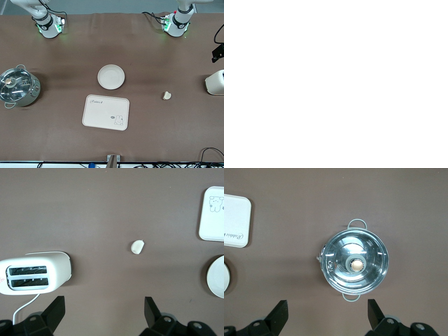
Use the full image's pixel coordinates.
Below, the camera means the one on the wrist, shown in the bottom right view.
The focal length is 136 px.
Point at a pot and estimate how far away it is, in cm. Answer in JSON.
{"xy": [355, 261], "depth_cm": 47.3}
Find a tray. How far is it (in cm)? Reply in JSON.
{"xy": [236, 220], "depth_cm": 59.1}
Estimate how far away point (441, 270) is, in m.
0.617
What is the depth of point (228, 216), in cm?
58.9
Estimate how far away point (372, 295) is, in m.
0.628
